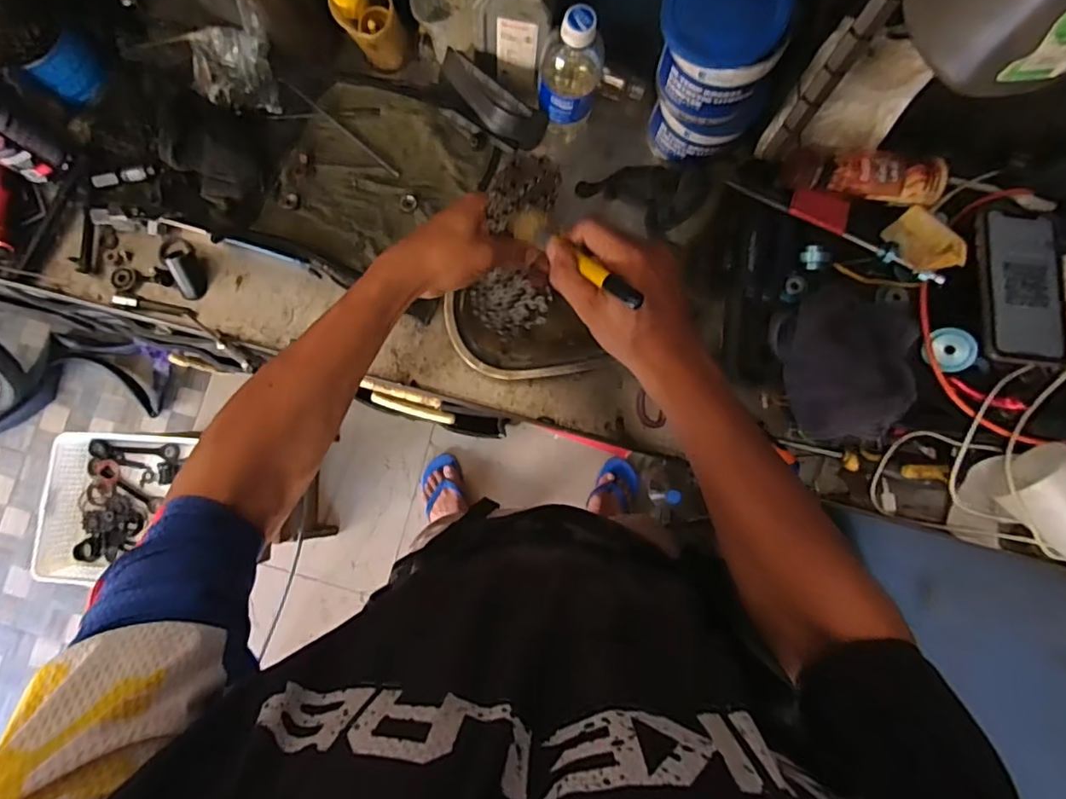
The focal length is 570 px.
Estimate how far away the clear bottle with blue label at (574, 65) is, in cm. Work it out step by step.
Edges: (591, 7), (549, 135)
Actual span ≈ 14.0 cm
Span in pixels = √((591 − 549)² + (135 − 7)²) = 135 px
Distance from the camera = focal length × actual span ÷ span in pixels = 570 × 14.0 ÷ 135 = 59.1 cm
